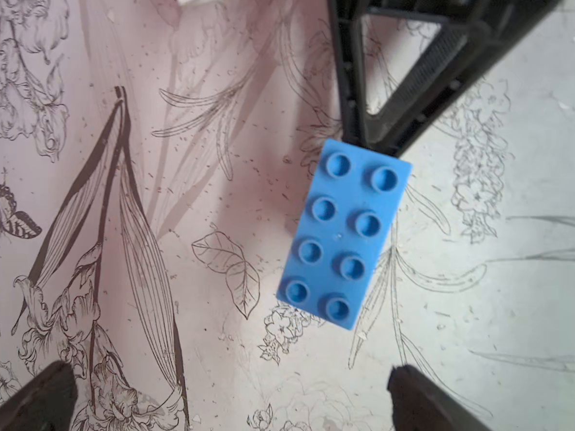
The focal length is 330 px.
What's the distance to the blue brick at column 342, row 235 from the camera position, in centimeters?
12.4 cm.
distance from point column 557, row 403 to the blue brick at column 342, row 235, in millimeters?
191 mm.
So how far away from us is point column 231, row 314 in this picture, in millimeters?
245 mm.
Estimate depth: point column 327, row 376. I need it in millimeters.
240 mm.
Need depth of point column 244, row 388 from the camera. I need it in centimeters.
25.2 cm.
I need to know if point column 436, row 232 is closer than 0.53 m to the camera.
Yep.
